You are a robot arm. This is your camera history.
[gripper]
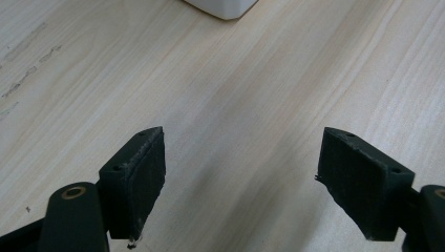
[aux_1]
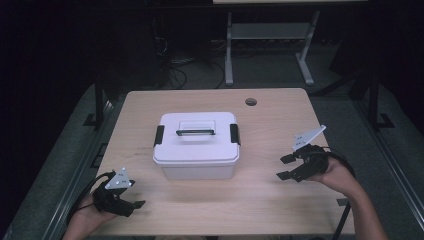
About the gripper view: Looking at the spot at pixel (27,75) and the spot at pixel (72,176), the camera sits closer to the spot at pixel (72,176).
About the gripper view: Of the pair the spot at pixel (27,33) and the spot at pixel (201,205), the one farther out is the spot at pixel (27,33).
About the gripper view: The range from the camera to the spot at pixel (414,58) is 14.4 centimeters.
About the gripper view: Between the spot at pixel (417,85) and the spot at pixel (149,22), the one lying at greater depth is the spot at pixel (149,22).
